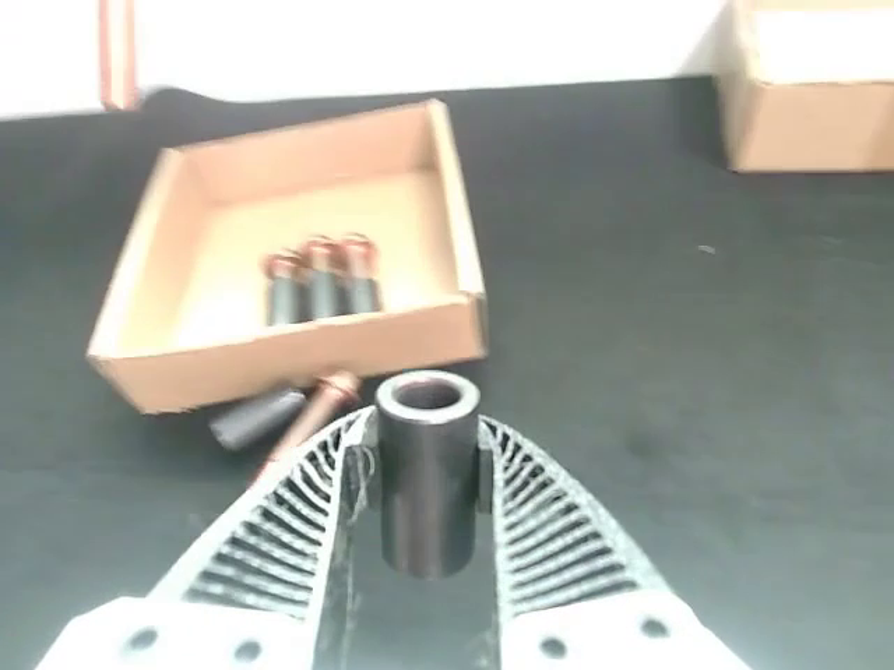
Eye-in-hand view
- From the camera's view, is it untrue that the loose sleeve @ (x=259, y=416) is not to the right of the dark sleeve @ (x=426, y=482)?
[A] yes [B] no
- [B] no
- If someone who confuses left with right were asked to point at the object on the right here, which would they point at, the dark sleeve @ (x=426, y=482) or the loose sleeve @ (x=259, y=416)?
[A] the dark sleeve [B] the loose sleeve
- [B] the loose sleeve
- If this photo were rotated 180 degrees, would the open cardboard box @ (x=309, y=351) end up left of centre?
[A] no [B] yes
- [A] no
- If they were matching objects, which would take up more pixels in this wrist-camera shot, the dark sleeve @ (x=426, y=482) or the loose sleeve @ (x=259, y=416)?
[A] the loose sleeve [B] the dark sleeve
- [B] the dark sleeve
